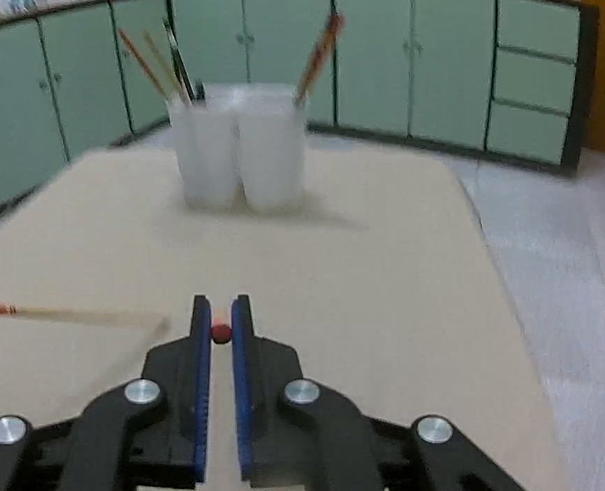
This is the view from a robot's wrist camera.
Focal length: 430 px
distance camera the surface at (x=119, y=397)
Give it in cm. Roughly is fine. I'd say 8 centimetres.
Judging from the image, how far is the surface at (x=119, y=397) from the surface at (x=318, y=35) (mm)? I'd say 2009 millimetres.
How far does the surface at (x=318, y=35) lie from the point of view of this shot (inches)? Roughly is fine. Looks like 72 inches.
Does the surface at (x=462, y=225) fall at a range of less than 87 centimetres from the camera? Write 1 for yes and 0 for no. 1
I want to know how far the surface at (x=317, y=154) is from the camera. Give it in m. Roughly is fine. 0.62 metres or so.
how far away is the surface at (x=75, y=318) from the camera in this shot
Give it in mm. It's about 332 millimetres away.
